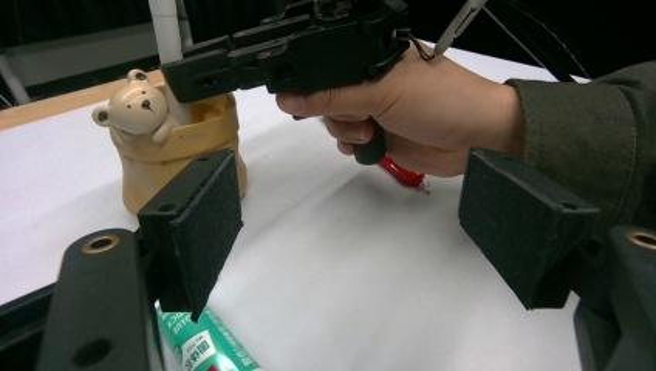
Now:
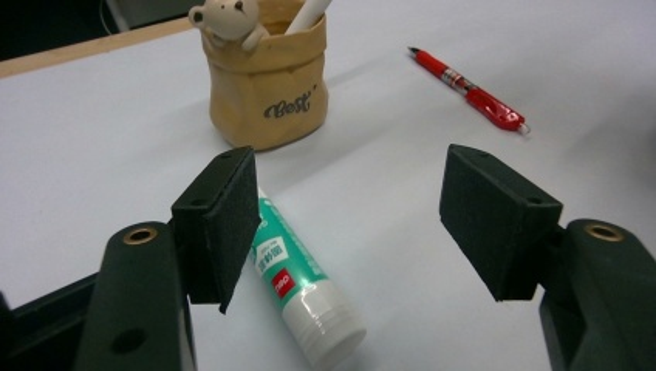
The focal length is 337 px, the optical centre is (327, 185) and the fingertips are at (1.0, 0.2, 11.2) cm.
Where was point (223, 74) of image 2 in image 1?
[135, 164]
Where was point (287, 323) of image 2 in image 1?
out of view
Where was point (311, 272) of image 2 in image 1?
[241, 364]
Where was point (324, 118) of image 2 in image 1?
[245, 189]
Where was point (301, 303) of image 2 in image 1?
out of view
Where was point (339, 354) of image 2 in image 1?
out of view
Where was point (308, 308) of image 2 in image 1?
out of view
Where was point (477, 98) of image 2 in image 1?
[383, 158]
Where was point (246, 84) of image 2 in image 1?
[160, 171]
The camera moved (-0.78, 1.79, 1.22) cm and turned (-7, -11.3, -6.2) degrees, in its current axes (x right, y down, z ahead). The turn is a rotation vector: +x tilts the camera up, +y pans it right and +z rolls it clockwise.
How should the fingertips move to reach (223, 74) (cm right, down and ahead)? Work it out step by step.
Same point in image 1: (135, 164)
Lens distortion: small
With the camera's turn undone = (135, 164) rotated by (7, 11.3, 6.2) degrees = (218, 110)
Disparity in y = 110 - 74 = 36 px
Pixels from centre = 110 - 185 = -75 px
Depth = (focal length * move down - pixels from centre * move ahead) / disparity = (337 * 1.79 - (-75) * 1.22) / 36 = (603.23 - (-91.5)) / 36 = 694.73 / 36 = 19.3 cm
Right of the camera = (x - centre x) * depth / focal length = (223 - 327) * 19.3 / 337 = -6.0 cm
Down from the camera = (y - centre y) * depth / focal length = (74 - 185) * 19.3 / 337 = -6.4 cm
Offset = (right, down, depth) - fingertips = (-6.0, -6.4, 19.3) - (1.0, 0.2, 11.2) = (-7.0, -6.6, 8.1) cm
Between the fingers? no
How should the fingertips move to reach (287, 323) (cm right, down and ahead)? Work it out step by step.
Same point in image 1: out of view, so can't triangulate
Depth ≈ 13.7 cm
Right of the camera = (x - centre x) * depth / focal length = (287 - 327) * 13.7 / 337 = -1.6 cm
Down from the camera = (y - centre y) * depth / focal length = (323 - 185) * 13.7 / 337 = 5.6 cm
Offset = (right, down, depth) - fingertips = (-1.6, 5.6, 13.7) - (1.0, 0.2, 11.2) = (-2.6, 5.4, 2.5) cm
Between the fingers? no
